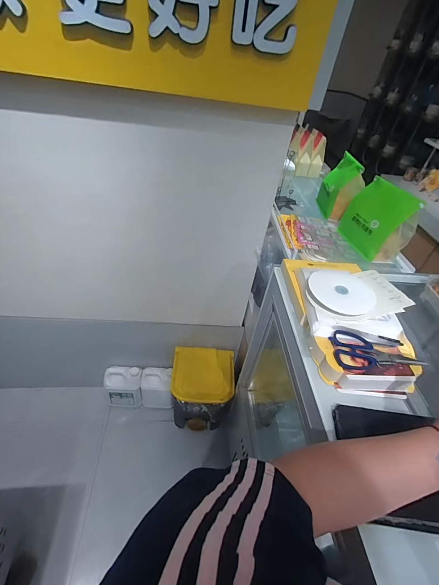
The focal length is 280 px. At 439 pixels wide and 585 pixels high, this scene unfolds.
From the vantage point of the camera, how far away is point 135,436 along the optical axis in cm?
140.9

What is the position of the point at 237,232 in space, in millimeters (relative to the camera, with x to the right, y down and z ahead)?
(75, -249, 1178)

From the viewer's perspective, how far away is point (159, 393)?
1465mm

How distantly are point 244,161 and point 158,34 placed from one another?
46.1cm

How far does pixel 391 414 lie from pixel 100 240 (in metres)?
1.252

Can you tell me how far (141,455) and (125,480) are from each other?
0.394ft

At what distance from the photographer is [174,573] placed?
156mm

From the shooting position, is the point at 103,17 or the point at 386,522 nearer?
the point at 386,522

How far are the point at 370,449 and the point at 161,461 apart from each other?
4.062ft

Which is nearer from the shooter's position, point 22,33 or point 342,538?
point 342,538

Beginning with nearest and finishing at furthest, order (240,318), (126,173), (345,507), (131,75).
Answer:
(345,507) → (131,75) → (126,173) → (240,318)

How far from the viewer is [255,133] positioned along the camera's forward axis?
2.932 feet

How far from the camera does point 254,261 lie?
1.189m

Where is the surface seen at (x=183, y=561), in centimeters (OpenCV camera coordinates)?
(-2.1, 15.5, 16.3)

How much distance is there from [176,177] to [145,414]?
1191mm

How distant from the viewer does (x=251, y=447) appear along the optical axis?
0.917 m

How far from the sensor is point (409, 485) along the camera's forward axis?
313mm

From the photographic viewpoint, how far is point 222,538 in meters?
0.180

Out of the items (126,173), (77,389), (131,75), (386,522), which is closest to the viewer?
(386,522)

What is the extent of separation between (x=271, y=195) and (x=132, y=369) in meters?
1.049

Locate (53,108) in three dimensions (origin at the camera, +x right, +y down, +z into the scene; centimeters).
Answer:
(-46.1, -51.0, 79.0)

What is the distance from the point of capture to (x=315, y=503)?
31.6 centimetres

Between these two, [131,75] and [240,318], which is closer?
[131,75]
